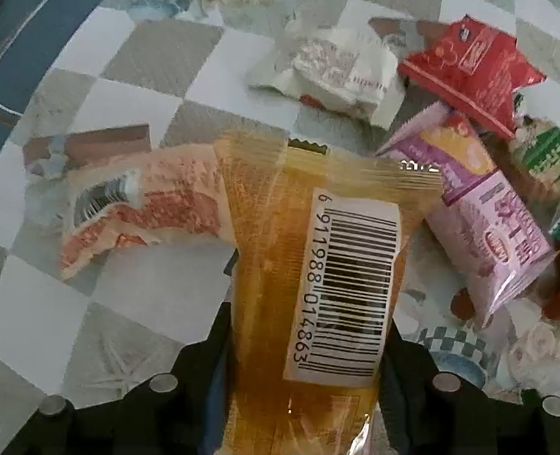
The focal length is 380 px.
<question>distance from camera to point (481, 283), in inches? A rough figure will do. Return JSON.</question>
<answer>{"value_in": 6}</answer>
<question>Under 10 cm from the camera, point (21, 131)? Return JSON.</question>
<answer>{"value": false}</answer>
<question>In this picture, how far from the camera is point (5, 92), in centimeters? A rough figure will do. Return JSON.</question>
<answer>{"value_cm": 21}</answer>
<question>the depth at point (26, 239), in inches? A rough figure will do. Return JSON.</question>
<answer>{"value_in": 7}</answer>
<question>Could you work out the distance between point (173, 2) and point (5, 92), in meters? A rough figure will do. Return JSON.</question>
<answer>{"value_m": 0.14}</answer>
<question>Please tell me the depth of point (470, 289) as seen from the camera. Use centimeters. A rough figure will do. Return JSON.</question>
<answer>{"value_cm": 16}</answer>
